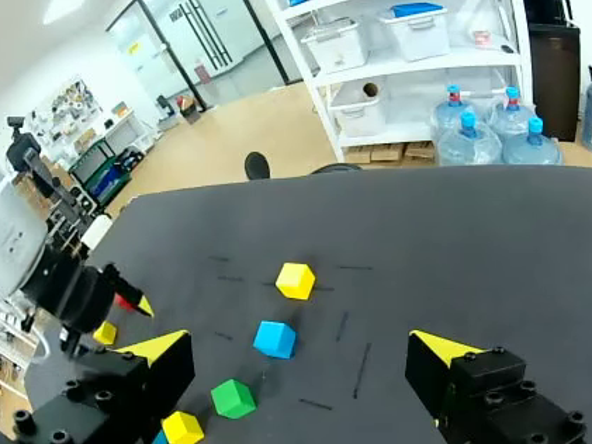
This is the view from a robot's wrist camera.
Is the yellow cube located at 296,280 too wide to go between the gripper's fingers at their full opening of 2.5 centimetres?
Answer:
Yes
Measured from the camera's view, what's the offset of the green cube located at 234,402 from the yellow cube located at 296,280 in left/right, up/down and forward/back? Answer in cm. A rough figure will do. Positive means right and up and forward.
Answer:
(-6, -11, -8)
